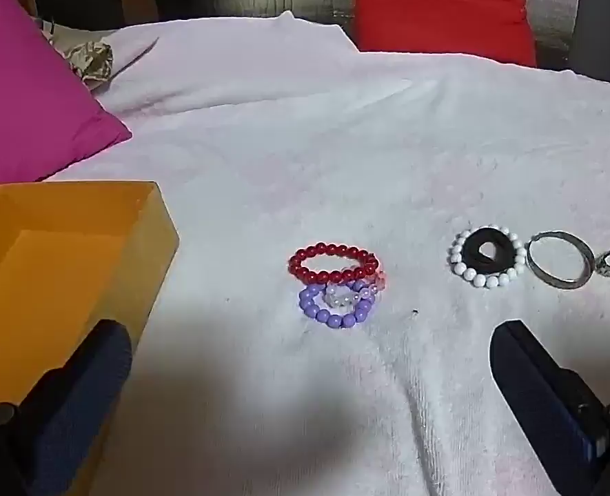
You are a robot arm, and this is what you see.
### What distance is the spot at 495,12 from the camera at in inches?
The distance between the lens and the spot at 495,12 is 28.6 inches.

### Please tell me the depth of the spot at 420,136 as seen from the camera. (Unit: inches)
The spot at 420,136 sits 18.3 inches from the camera.

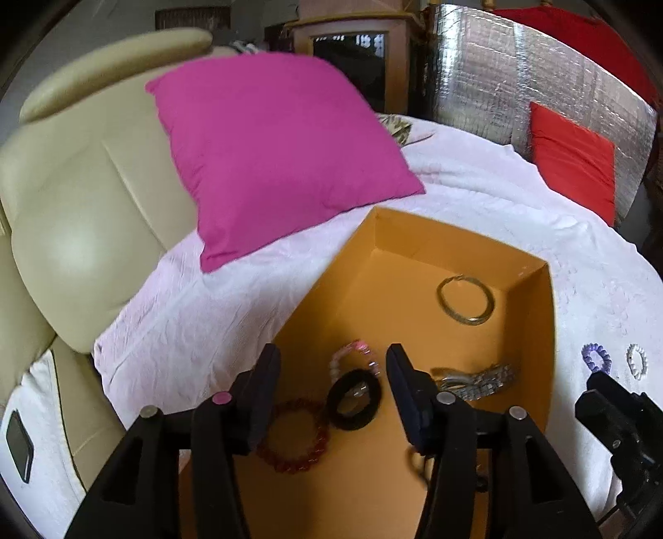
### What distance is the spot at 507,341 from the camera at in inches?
The distance between the lens and the spot at 507,341 is 7.8 inches.

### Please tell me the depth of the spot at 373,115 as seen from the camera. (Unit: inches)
The spot at 373,115 sits 15.3 inches from the camera.

